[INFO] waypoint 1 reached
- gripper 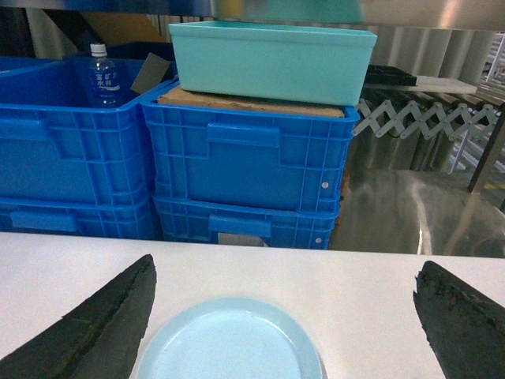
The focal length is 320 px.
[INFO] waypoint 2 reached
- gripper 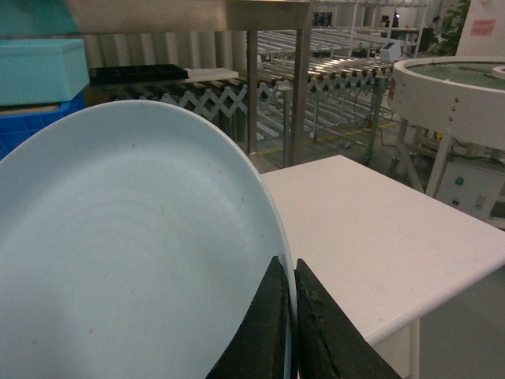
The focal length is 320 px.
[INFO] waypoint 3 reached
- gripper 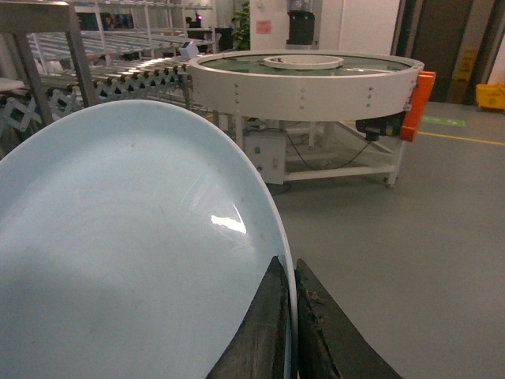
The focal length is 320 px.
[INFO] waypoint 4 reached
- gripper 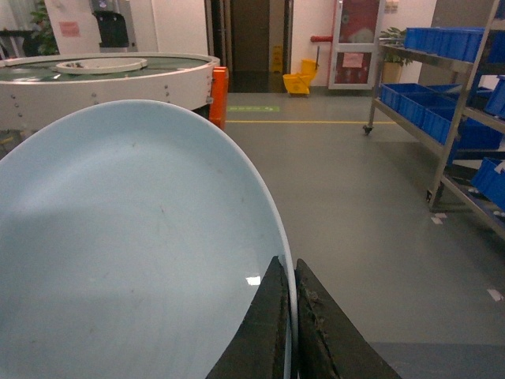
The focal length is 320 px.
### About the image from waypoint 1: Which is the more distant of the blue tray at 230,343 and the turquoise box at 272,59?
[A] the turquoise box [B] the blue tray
[A]

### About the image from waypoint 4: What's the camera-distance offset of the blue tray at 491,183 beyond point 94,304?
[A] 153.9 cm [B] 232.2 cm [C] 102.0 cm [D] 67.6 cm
[A]

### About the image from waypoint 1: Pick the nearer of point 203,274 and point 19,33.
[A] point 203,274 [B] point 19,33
[A]

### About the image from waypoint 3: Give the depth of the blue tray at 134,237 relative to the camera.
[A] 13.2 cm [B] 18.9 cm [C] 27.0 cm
[A]

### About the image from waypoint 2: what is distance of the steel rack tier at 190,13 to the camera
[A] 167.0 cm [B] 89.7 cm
[B]

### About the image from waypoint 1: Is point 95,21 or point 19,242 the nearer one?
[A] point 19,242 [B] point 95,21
[A]

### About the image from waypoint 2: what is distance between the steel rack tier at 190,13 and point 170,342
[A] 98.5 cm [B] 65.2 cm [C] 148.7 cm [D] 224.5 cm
[A]

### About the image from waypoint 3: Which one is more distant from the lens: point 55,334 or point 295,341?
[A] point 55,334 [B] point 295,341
[A]

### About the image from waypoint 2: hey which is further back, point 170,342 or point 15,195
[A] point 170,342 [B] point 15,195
[B]

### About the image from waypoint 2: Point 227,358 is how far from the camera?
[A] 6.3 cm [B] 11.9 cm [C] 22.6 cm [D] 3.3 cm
[A]

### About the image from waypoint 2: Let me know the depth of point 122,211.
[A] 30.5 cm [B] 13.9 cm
[B]

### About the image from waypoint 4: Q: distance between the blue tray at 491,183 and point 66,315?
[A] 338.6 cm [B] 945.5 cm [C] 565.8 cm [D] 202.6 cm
[D]

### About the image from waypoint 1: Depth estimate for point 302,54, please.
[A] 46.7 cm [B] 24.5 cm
[A]

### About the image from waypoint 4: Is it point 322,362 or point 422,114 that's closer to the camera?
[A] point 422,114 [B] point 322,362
[B]

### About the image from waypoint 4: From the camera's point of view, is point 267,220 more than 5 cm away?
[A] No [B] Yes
[B]

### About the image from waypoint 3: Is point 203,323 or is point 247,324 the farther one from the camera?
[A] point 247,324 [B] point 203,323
[B]

